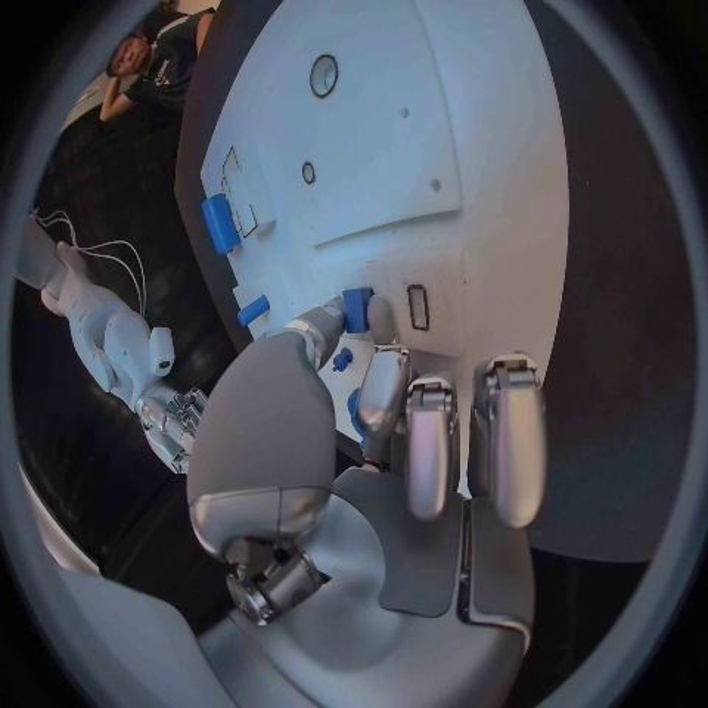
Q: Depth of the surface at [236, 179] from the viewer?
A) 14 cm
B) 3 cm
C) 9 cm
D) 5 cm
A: A
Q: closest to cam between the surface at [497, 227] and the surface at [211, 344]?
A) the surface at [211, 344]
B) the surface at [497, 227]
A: B
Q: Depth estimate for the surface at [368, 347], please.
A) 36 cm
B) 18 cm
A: B
